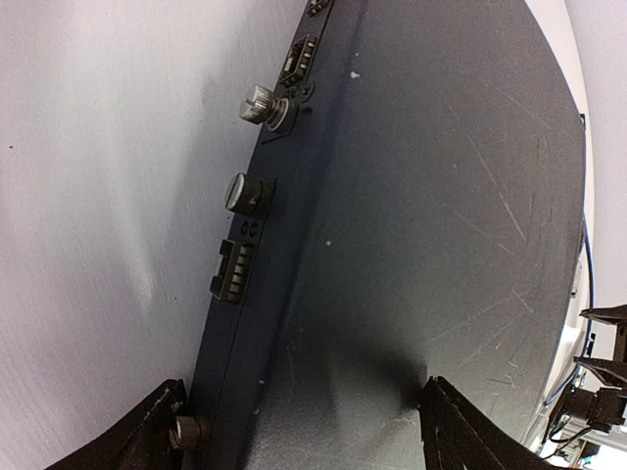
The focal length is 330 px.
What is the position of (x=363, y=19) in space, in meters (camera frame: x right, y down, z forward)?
(0.015, -0.053, 0.072)

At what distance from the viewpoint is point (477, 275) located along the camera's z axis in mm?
107

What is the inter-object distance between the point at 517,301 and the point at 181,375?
0.15m

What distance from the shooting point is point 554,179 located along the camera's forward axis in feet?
0.52

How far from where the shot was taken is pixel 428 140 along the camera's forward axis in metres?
0.09

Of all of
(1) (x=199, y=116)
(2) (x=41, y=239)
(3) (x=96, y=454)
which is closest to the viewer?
(3) (x=96, y=454)

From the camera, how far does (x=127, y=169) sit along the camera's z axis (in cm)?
8.3

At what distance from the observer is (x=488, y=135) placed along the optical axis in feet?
0.35

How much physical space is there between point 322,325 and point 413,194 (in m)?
0.04

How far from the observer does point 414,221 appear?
85 mm

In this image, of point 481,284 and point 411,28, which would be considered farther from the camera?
point 481,284

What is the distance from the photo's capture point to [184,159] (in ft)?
0.30

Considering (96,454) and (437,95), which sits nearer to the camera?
(96,454)

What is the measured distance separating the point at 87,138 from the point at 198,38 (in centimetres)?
4.6

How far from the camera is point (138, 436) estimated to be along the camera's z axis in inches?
2.42

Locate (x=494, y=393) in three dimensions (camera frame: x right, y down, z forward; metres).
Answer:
(0.097, 0.083, 0.136)

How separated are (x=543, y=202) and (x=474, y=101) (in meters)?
0.09

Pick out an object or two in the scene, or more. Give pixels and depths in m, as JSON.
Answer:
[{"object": "black knob", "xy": [238, 191], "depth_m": 0.081}, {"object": "knurled silver thumbscrew", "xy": [258, 99], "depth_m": 0.082}]
